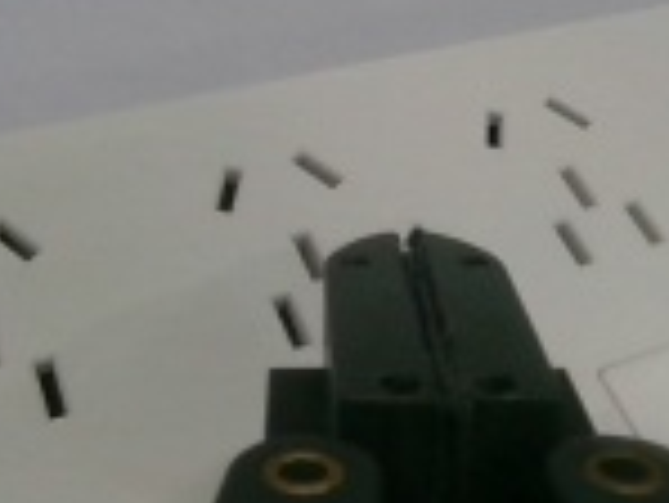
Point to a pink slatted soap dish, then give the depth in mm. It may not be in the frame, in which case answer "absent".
absent

